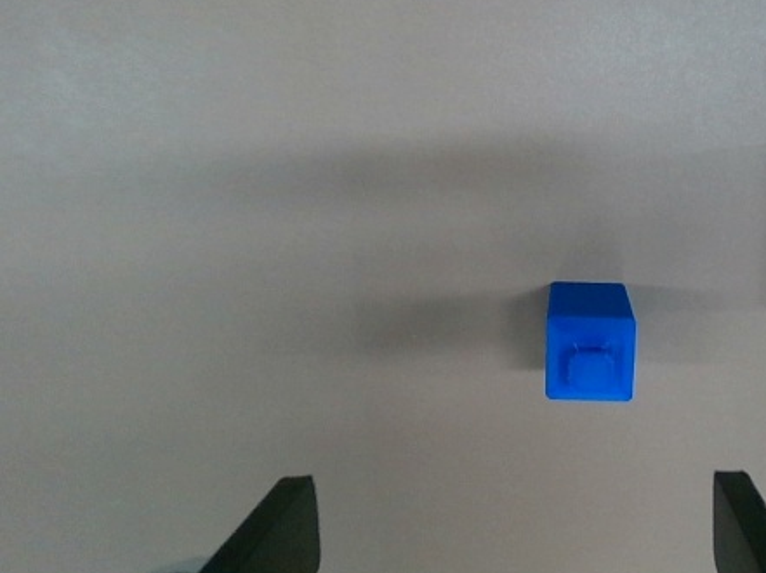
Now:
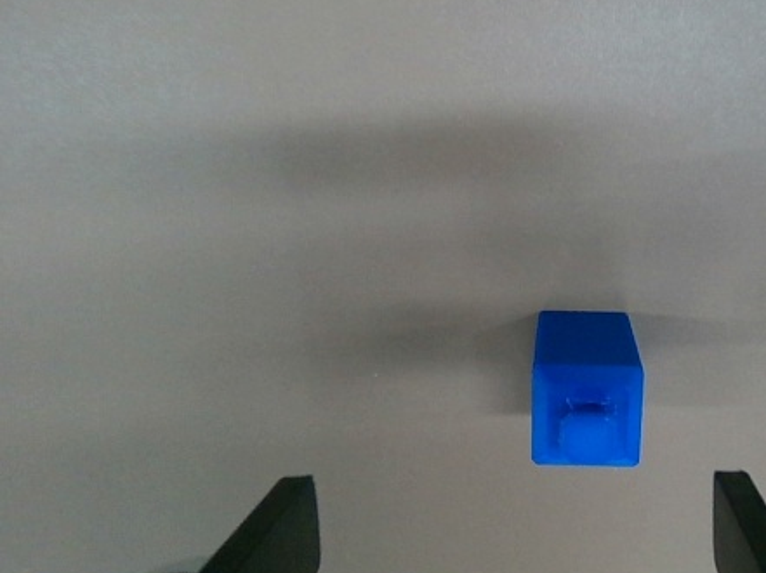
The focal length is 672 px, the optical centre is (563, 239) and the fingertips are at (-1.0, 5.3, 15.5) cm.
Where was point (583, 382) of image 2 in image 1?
[587, 330]
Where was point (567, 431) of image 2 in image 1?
[574, 368]
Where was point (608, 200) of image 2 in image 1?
[608, 190]
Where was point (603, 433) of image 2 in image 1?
[604, 370]
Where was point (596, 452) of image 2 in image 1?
[598, 386]
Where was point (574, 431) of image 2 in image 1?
[580, 368]
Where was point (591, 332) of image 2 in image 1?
[594, 293]
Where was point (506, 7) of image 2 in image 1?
[525, 32]
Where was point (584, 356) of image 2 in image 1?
[588, 309]
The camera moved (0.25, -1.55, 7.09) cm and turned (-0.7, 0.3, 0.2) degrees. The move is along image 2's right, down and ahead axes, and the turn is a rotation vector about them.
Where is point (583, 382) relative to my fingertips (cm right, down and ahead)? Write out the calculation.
Same point in image 1: (587, 330)
Lens distortion: small
Corrected for the turn = (587, 330) rotated by (0.7, -0.3, -0.2) degrees = (584, 322)
Shift in y = 322 - 382 = -60 px
Pixels from centre = 322 - 239 = 83 px
Depth = (focal length * move down - pixels from centre * move ahead) / shift = (672 * (-1.55) - 83 * 7.09) / (-60) = (-1041.6 - 588.47) / (-60) = -1630.07 / (-60) = 27.2 cm
Right of the camera = (x - centre x) * depth / focal length = (583 - 563) * 27.2 / 672 = 0.8 cm
Down from the camera = (y - centre y) * depth / focal length = (382 - 239) * 27.2 / 672 = 5.8 cm
Offset = (right, down, depth) - fingertips = (0.8, 5.8, 27.2) - (-1.0, 5.3, 15.5) = (1.8, 0.5, 11.7) cm
Between the fingers? no
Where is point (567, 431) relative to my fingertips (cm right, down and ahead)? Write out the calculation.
Same point in image 1: (574, 368)
Lens distortion: small
Corrected for the turn = (574, 368) rotated by (0.7, -0.3, -0.2) degrees = (571, 359)
Shift in y = 359 - 431 = -72 px
Pixels from centre = 359 - 239 = 120 px
Depth = (focal length * move down - pixels from centre * move ahead) / shift = (672 * (-1.55) - 120 * 7.09) / (-72) = (-1041.6 - 850.8) / (-72) = -1892.4 / (-72) = 26.3 cm
Right of the camera = (x - centre x) * depth / focal length = (567 - 563) * 26.3 / 672 = 0.2 cm
Down from the camera = (y - centre y) * depth / focal length = (431 - 239) * 26.3 / 672 = 7.5 cm
Offset = (right, down, depth) - fingertips = (0.2, 7.5, 26.3) - (-1.0, 5.3, 15.5) = (1.2, 2.2, 10.8) cm
Between the fingers? no
